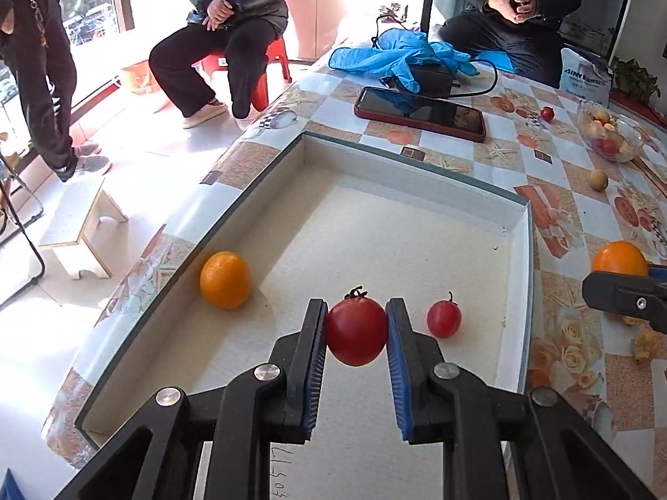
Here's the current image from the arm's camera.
To bring the camera into contact with one of the red tomato at pixel (356, 331) or the smaller tomato at pixel (444, 318), which needs more travel?
Answer: The smaller tomato.
If a point cloud filter discards everything beyond a cutoff distance, which of the smaller tomato at pixel (444, 318) or the red tomato at pixel (356, 331) could survive while the other is cut?
Answer: The red tomato.
Which way should the smaller tomato at pixel (444, 318) slide to reach the nearer side edge of the photo, left or right?
Answer: Right.
